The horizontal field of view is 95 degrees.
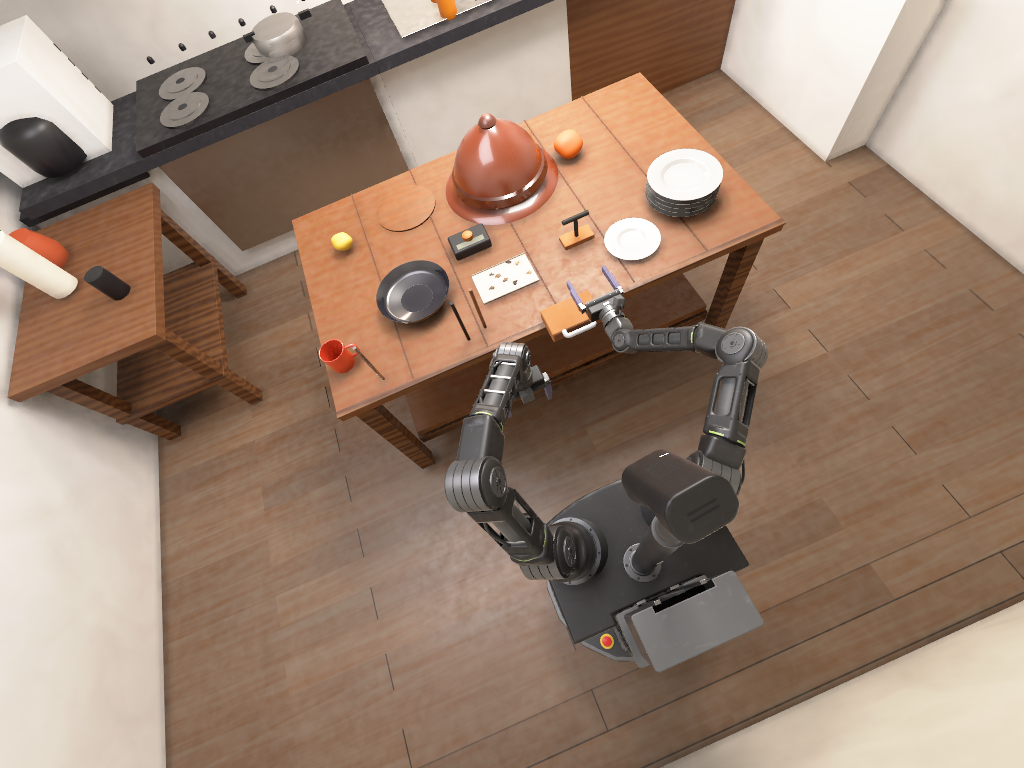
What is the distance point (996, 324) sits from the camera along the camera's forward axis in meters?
2.17

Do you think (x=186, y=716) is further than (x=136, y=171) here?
No

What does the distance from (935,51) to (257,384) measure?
3.84m

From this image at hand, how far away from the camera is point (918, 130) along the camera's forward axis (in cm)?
243.4

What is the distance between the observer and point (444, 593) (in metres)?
2.08

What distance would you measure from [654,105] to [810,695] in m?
2.39

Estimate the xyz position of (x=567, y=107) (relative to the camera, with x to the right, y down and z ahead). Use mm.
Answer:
(248, -1236, 2111)

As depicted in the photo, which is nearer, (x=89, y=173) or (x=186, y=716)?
(x=186, y=716)

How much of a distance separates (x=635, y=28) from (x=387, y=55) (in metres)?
1.49

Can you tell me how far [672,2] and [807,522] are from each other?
2.91 meters

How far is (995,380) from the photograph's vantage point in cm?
207.1

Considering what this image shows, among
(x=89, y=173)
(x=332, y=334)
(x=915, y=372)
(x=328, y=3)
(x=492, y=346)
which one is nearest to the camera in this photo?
(x=492, y=346)

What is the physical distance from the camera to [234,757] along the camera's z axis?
76.30 inches

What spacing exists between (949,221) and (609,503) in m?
2.61

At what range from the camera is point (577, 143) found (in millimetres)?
1909

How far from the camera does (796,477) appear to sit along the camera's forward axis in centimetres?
203.7

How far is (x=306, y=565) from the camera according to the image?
223.2 centimetres

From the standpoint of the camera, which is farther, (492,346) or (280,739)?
(280,739)

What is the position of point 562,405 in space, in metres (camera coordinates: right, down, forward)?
(0.253, 0.108, 2.363)

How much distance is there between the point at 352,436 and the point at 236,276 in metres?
1.56

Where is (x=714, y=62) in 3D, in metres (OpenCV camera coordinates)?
(1.360, -2.160, 3.172)

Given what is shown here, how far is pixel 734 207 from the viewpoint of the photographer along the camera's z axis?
5.640ft

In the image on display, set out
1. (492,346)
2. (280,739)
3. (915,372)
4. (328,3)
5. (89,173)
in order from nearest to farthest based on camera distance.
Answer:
1. (492,346)
2. (280,739)
3. (915,372)
4. (89,173)
5. (328,3)
